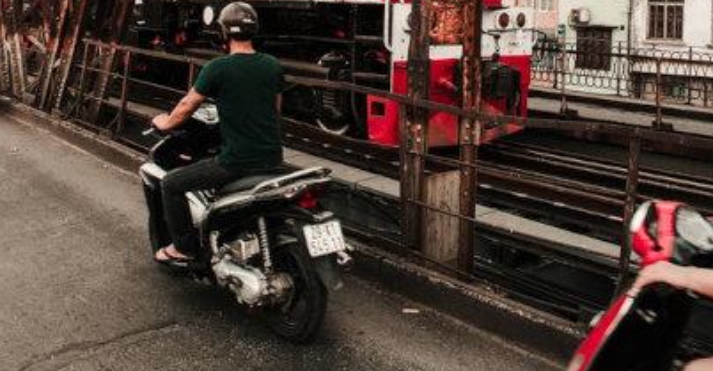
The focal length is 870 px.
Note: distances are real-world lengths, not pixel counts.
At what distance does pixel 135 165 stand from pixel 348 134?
7.62 ft

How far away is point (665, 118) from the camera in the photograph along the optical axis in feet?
43.4

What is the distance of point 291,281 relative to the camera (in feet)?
15.5

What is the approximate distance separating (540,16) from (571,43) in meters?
3.47

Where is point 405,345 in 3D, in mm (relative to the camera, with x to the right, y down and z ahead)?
(268, 843, 4663)

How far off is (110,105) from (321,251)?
6.95 m

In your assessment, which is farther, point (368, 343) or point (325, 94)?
point (325, 94)

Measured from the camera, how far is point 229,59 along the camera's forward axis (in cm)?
487

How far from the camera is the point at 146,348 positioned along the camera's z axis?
4.72m

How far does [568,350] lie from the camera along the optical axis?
432 cm

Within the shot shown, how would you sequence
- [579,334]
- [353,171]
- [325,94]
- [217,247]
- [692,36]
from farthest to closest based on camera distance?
[692,36]
[325,94]
[353,171]
[217,247]
[579,334]

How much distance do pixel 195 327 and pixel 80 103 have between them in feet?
21.6

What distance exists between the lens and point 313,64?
31.8ft

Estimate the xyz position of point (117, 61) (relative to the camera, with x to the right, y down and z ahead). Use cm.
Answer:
(-336, -180, 1304)

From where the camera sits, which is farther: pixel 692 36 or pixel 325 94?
pixel 692 36

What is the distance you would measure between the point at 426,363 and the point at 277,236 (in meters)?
1.05

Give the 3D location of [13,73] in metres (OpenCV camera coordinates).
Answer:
(-4.68, -1.56, 12.79)

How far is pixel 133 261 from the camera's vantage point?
6.22 meters

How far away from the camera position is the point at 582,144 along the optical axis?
10.3 m

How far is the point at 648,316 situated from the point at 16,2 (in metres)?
11.7

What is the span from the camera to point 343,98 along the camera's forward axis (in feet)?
31.7

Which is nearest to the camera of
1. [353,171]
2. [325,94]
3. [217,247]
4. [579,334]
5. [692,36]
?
[579,334]
